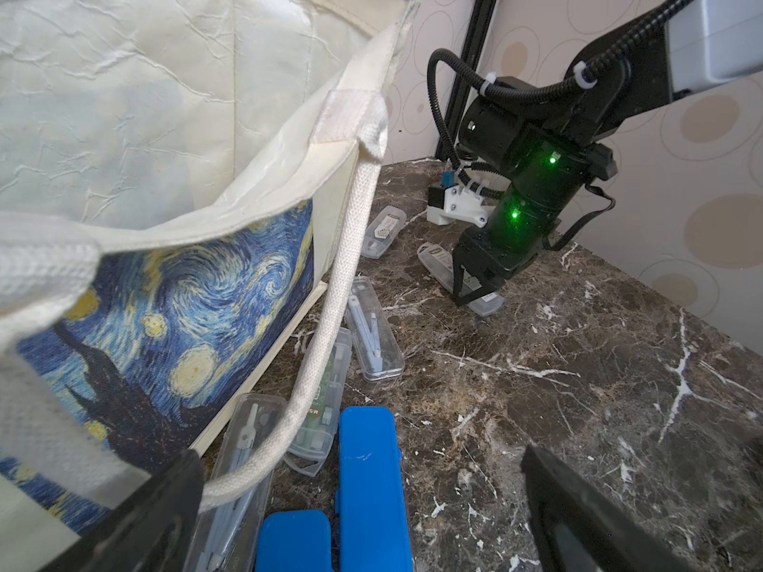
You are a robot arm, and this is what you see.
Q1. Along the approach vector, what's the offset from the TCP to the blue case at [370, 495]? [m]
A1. 0.09

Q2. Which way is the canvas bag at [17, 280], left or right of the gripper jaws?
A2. left

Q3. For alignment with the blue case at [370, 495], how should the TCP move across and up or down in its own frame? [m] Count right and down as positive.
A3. 0.01, 0.16

